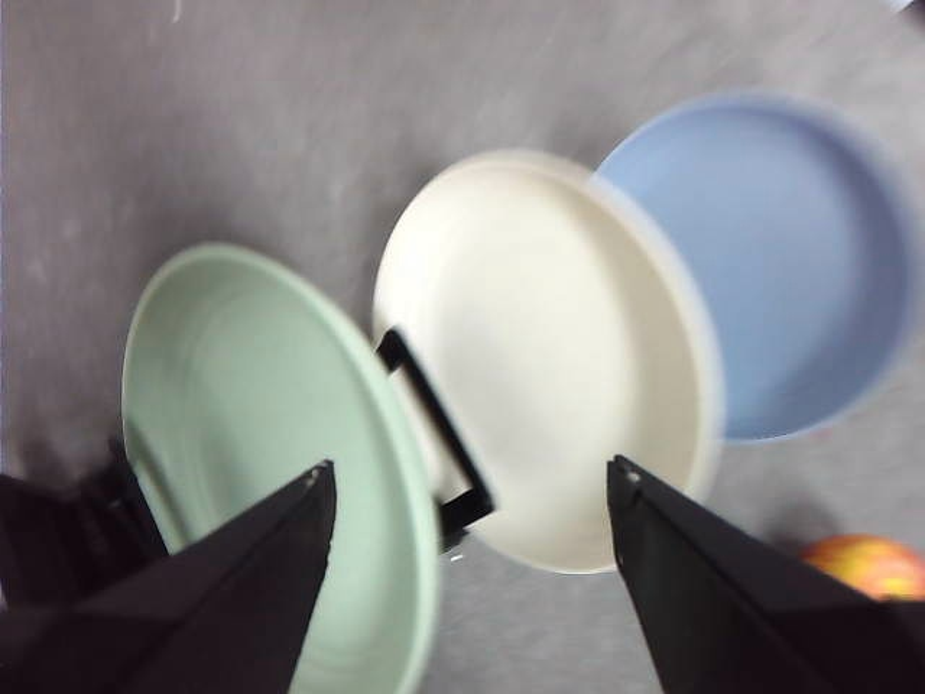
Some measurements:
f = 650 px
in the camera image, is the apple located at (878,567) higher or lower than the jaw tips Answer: lower
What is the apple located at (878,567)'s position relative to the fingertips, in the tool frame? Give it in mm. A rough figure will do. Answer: 225 to the right, 171 down and 186 forward
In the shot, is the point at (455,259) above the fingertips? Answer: yep
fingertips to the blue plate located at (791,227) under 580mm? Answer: yep
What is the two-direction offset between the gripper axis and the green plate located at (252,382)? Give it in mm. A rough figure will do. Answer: 95 to the left and 42 down
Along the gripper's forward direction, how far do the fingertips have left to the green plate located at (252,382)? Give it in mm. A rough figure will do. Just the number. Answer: 145
